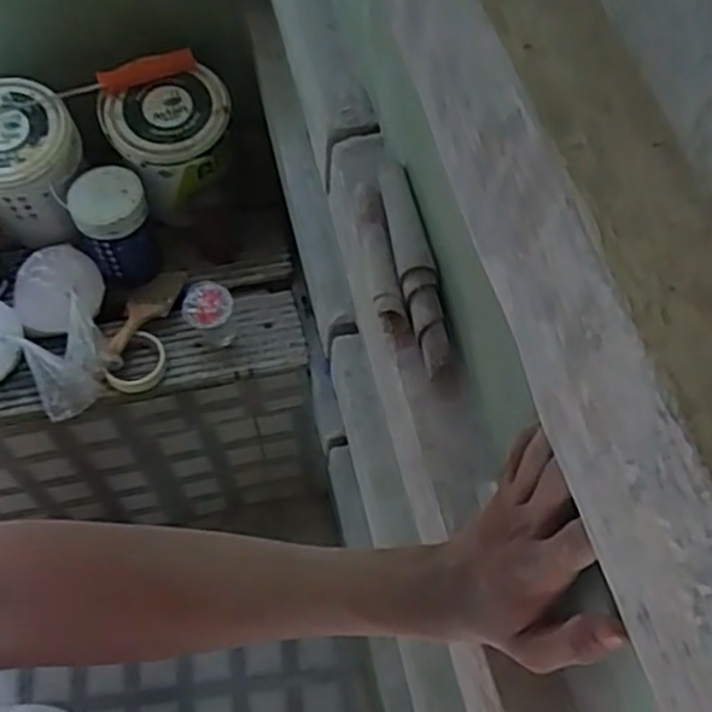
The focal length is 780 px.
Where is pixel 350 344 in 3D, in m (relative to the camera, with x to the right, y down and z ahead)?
(-0.007, -0.012, 0.881)

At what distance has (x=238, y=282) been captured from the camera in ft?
4.07

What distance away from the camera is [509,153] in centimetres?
27.8

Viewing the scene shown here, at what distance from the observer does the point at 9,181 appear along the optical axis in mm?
1071

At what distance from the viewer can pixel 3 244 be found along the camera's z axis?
1.25 meters

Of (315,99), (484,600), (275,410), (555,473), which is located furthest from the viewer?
(275,410)

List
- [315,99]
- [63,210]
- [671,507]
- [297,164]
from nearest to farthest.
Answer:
[671,507], [315,99], [297,164], [63,210]

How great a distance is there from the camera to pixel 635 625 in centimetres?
23.7

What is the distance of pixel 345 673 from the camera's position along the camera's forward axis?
1417mm

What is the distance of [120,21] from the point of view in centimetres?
130.2

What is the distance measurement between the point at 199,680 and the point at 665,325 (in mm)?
1405

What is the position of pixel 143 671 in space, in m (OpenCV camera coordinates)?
(-0.400, 0.592, 1.418)

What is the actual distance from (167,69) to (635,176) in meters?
1.02

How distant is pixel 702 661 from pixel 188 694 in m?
1.39

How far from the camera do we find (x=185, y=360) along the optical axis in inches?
45.75

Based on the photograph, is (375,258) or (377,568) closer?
(377,568)

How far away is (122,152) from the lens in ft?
3.63

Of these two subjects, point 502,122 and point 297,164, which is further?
point 297,164

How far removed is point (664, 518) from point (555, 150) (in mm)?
116

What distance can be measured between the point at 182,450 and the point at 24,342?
0.33 meters

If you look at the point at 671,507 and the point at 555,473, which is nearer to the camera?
the point at 671,507

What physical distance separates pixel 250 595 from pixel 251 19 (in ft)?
3.39

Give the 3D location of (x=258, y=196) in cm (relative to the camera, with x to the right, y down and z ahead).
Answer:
(-15.3, -24.9, 123.6)
